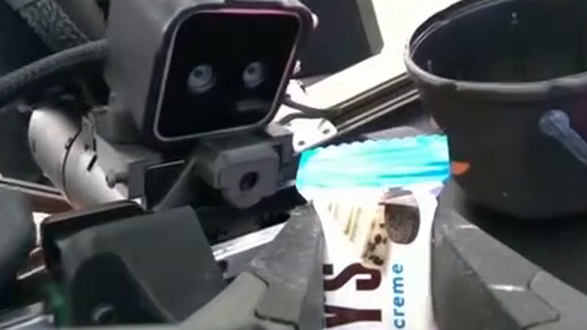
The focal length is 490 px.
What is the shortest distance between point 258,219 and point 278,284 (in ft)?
0.29

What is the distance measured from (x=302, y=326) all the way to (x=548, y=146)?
28.3 cm

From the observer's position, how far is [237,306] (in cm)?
6.5

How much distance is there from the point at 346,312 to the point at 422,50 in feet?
1.09

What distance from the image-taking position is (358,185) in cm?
10.2

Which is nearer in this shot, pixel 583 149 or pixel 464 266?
pixel 464 266

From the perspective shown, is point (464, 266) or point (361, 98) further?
point (361, 98)

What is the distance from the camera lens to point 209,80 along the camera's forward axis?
136mm

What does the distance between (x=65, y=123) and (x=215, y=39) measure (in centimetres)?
8.0

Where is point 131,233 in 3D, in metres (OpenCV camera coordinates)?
(-0.034, 0.015, 0.107)

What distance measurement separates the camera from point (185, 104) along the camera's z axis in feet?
0.45

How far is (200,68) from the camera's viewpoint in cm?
13.2

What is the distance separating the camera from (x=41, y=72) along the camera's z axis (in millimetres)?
154

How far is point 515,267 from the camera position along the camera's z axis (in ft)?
0.24

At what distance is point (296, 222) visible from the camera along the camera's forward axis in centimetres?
9.7

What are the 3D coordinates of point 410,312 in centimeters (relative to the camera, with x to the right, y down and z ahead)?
(2.4, 3.0, 9.7)

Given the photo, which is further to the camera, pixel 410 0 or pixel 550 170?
pixel 410 0
